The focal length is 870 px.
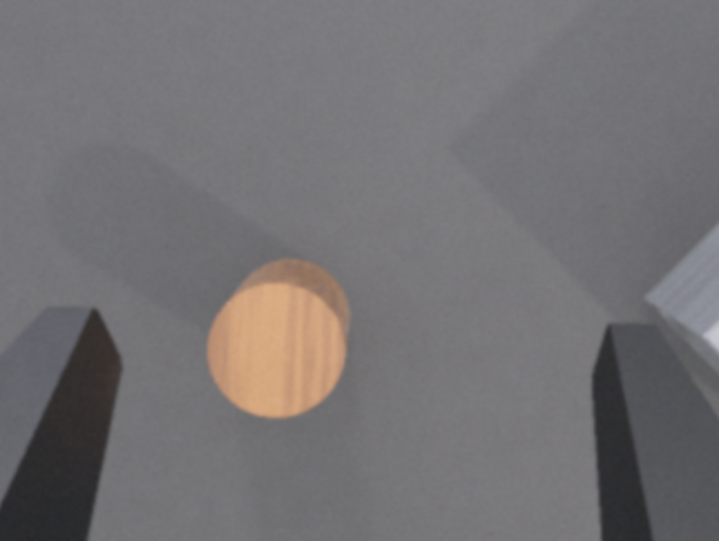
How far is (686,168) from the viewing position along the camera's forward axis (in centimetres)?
18.9

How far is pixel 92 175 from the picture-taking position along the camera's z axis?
0.192 m

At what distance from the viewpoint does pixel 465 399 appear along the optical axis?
0.199 metres

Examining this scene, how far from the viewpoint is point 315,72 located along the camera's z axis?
0.614ft

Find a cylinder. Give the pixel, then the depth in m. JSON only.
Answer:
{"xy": [280, 338], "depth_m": 0.169}

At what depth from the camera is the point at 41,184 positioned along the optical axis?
19.3 centimetres

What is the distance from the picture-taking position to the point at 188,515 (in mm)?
205

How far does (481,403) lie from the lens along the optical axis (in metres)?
0.200

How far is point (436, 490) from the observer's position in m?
0.203
